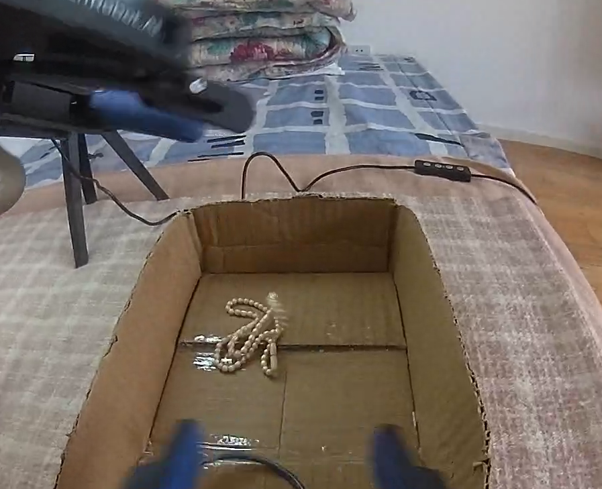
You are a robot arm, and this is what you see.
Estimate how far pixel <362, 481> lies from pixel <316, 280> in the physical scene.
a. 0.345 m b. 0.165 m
b
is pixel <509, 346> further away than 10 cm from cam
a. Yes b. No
a
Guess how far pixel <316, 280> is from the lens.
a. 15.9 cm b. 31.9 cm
b
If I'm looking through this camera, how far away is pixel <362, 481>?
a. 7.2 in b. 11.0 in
a
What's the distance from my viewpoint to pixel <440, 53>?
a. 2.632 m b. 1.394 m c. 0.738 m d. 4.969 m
b
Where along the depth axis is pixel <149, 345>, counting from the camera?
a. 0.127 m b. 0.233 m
b
